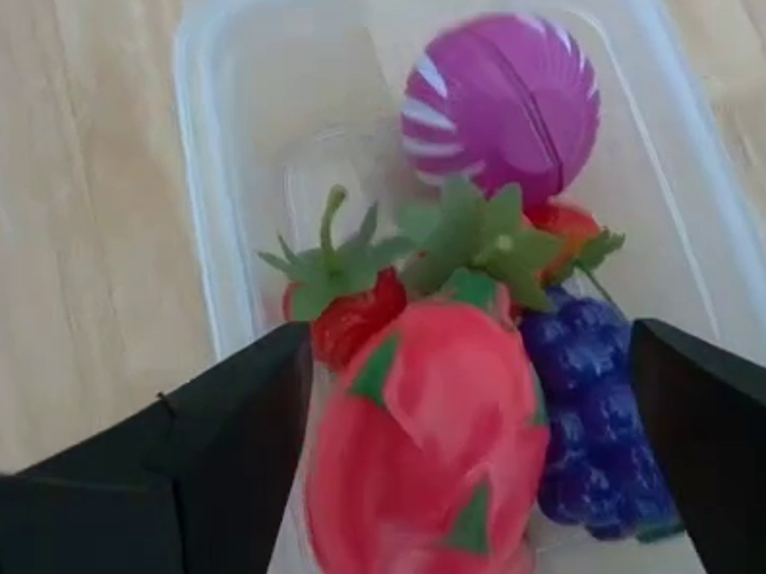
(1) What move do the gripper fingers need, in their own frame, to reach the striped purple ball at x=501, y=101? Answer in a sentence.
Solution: Move 12 mm right, 34 mm up and 59 mm forward.
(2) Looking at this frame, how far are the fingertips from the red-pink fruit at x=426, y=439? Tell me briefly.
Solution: About 19 mm straight-line.
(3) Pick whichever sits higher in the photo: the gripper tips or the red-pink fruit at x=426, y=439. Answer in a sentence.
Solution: The gripper tips are higher in the photo.
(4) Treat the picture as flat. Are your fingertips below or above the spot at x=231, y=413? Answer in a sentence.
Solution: In the picture, the fingertips are above the spot at x=231, y=413.
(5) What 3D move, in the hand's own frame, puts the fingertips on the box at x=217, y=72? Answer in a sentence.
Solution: Travel 70 mm left, 36 mm up and 105 mm forward.
